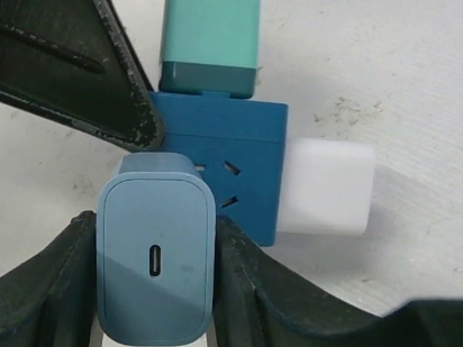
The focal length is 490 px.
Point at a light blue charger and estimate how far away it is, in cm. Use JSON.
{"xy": [155, 203], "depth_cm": 11.0}
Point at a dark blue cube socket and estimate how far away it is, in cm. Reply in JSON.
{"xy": [225, 133], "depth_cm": 19.0}
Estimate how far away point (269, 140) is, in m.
0.19
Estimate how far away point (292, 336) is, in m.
0.06
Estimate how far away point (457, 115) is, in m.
0.27
